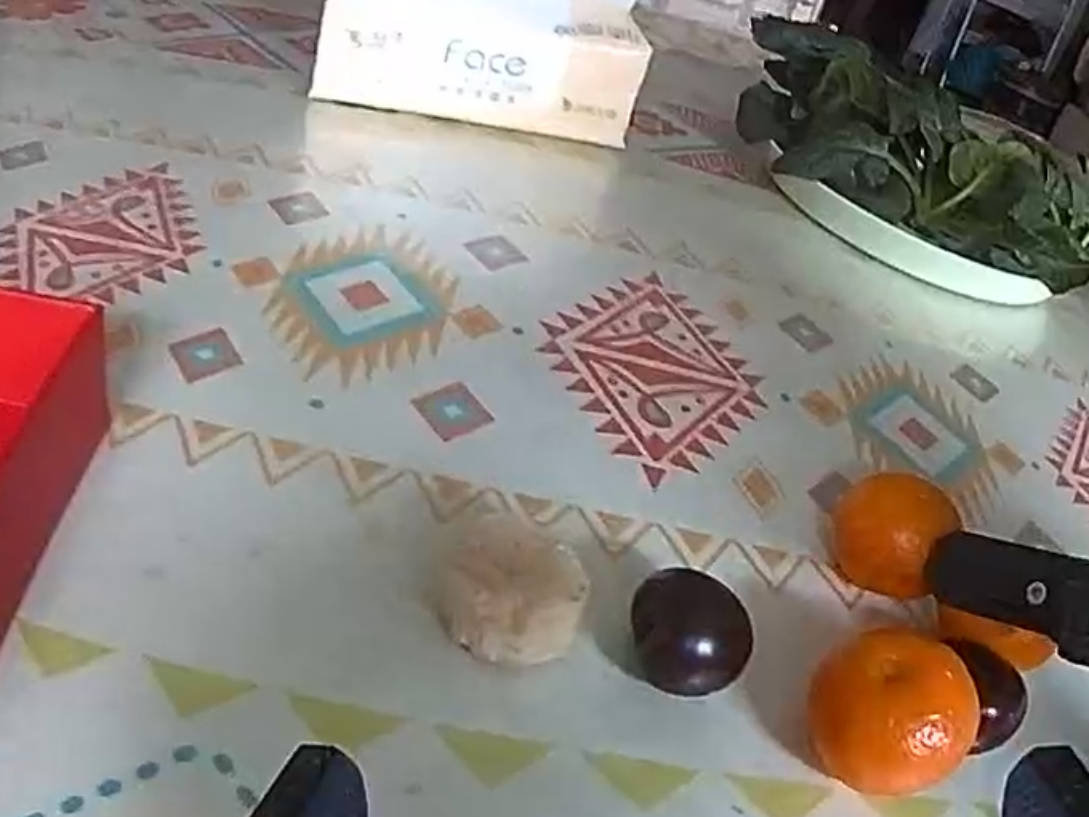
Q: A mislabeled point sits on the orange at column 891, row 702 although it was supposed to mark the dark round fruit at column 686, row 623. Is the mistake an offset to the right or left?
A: right
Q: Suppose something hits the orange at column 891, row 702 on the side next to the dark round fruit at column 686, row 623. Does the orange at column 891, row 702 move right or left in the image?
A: right
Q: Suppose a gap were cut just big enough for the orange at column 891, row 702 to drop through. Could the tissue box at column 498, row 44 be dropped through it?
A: no
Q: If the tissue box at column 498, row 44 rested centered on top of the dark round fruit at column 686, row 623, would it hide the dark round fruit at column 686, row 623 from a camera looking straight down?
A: yes
